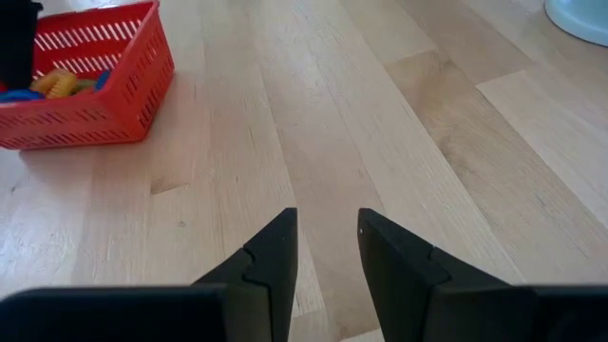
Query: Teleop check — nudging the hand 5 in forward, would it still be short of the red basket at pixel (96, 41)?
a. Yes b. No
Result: a.
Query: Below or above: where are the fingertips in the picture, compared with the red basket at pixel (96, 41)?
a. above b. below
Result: b.
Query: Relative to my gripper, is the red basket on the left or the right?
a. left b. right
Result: a.
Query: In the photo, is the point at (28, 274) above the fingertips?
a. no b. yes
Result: a.
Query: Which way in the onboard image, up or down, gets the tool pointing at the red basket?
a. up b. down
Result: a.
